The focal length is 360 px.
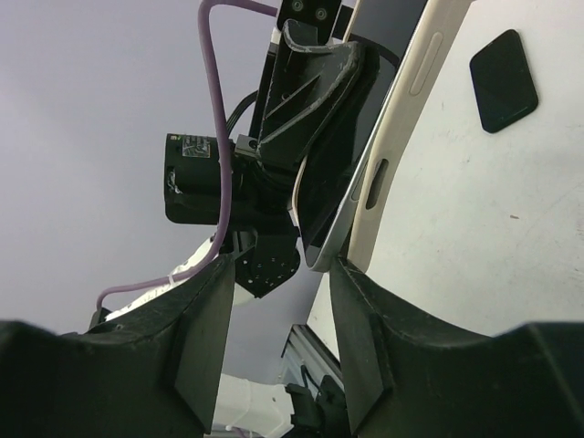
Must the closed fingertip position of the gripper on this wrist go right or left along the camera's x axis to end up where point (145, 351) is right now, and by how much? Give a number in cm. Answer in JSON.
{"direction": "left", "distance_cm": 1.9}

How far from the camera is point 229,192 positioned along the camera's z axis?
0.890 ft

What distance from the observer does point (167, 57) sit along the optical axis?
0.665 meters

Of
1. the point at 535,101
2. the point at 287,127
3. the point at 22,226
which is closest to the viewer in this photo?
the point at 287,127

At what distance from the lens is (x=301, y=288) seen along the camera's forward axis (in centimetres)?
87.3

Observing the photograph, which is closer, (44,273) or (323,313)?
(44,273)

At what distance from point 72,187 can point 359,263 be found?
2.187 feet

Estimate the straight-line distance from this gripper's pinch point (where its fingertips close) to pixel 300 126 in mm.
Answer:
65

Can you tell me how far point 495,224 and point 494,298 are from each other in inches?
3.82

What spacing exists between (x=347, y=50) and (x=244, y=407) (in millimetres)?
496

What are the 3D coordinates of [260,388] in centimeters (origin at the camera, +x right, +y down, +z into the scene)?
(-4.5, 25.7, 53.9)

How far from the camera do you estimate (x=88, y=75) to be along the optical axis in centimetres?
62.5

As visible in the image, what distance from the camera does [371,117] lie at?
13.7 cm

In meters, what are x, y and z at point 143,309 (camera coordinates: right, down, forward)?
(-0.036, 0.022, 0.087)

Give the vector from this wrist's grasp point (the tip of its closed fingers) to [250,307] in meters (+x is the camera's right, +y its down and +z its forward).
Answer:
(-0.089, 0.189, 0.685)

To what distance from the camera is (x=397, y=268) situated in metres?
0.615

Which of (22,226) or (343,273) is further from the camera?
(22,226)

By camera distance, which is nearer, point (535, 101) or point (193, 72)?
point (535, 101)

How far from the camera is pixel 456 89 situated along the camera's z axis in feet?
1.956

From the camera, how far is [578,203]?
0.390 metres

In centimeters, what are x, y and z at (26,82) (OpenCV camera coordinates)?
(-44.0, -22.6, 59.4)

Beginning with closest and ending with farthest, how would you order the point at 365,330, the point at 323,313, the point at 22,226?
1. the point at 365,330
2. the point at 22,226
3. the point at 323,313

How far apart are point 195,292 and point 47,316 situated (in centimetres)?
74.0

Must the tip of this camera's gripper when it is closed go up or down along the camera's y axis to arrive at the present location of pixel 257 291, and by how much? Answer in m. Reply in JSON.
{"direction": "down", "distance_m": 0.050}

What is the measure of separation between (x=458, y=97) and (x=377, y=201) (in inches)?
22.03

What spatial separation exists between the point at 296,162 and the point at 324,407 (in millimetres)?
549

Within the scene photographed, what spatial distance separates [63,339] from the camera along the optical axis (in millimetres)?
40
